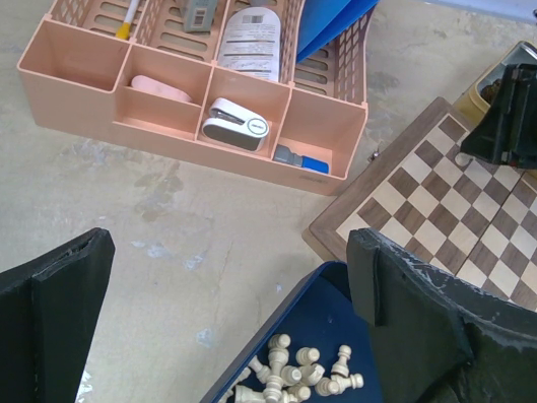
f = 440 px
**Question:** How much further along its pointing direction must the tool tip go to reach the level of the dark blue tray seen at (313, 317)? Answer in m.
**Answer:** 0.093 metres

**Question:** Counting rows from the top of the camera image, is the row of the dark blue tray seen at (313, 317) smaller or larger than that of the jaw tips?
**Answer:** larger

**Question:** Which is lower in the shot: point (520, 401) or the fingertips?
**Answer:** point (520, 401)

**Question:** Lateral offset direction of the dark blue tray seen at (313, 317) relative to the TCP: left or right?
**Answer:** right

